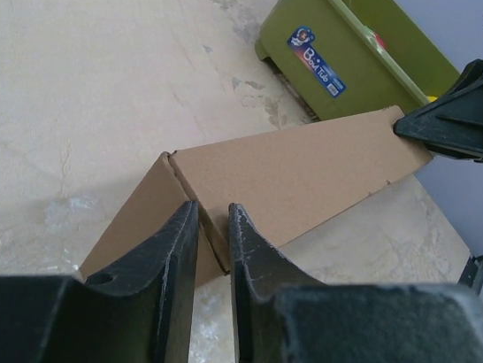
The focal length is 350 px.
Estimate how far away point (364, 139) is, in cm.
26.3
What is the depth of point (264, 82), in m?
0.57
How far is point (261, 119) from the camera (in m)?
0.52
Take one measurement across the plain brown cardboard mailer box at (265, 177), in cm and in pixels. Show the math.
Real span ≈ 31.2 cm
Edges: (80, 268), (402, 112)
Apparent span = √((402 - 80)² + (268 - 112)²) = 358 px
